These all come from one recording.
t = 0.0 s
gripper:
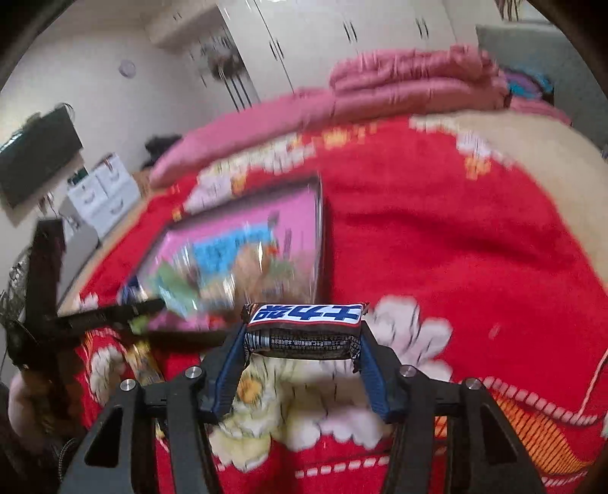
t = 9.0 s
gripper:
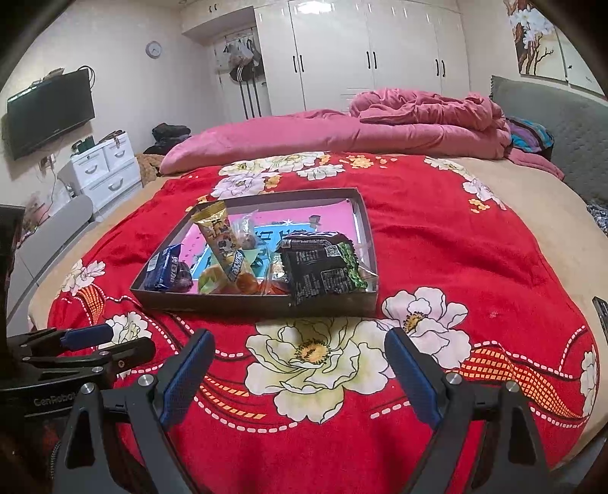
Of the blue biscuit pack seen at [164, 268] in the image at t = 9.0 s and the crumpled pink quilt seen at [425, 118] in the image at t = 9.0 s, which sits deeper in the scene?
My answer is the crumpled pink quilt.
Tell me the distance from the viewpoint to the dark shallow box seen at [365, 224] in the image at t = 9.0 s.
The depth is 29.4 centimeters.
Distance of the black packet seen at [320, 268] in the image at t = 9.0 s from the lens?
I'd estimate 19.4 centimeters.
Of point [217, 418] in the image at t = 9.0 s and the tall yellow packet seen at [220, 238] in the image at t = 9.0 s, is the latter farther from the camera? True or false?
true
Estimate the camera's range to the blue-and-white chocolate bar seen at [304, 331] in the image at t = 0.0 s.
Somewhere near 10.4 centimeters.
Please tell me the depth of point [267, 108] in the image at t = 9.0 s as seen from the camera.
I'd say 270.2 centimeters.
